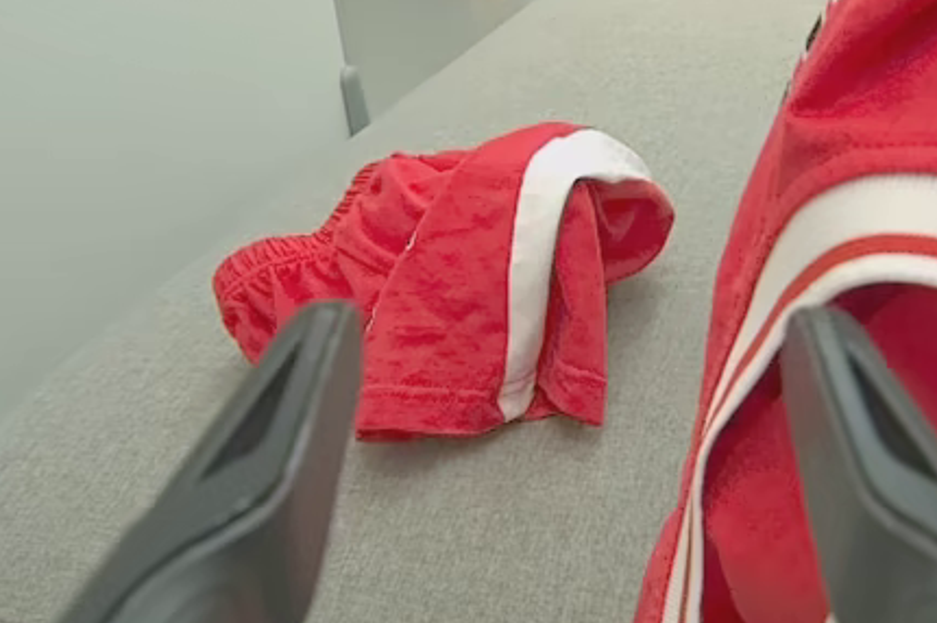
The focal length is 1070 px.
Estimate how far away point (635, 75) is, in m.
0.782
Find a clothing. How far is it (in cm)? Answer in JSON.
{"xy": [476, 247], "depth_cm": 40.2}
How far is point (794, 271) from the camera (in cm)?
17.1
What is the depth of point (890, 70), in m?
0.176
